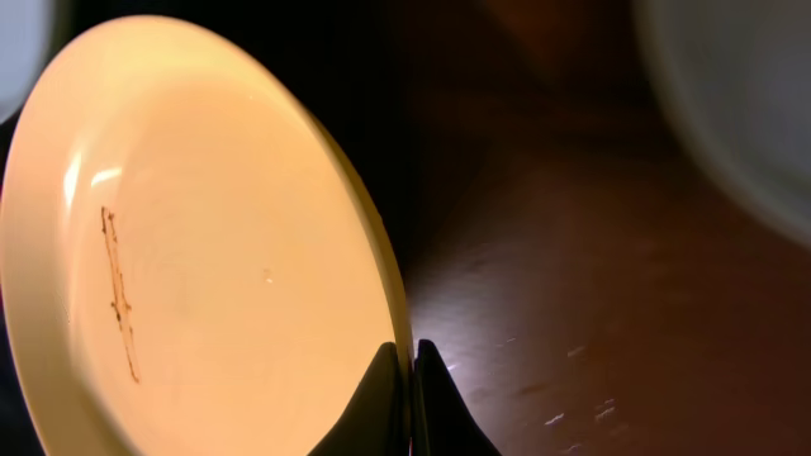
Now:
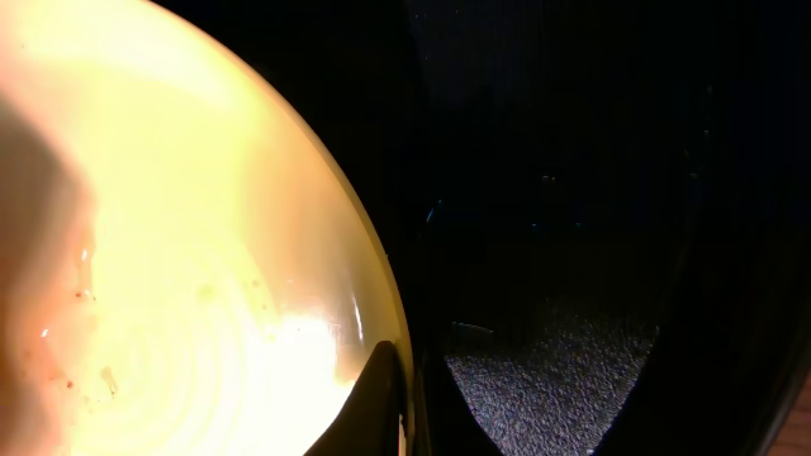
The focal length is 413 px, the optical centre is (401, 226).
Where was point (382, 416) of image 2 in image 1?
on the gripper
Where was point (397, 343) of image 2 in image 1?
on the gripper
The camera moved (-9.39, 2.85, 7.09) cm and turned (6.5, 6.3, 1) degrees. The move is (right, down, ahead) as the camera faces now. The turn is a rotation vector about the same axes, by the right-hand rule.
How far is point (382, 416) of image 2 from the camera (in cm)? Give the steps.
Same point in image 1: it moves with the camera, so can't triangulate
Estimated depth: about 6.4 cm
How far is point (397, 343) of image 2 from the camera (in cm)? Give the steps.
Same point in image 1: it moves with the camera, so can't triangulate
Estimated depth: about 8.9 cm
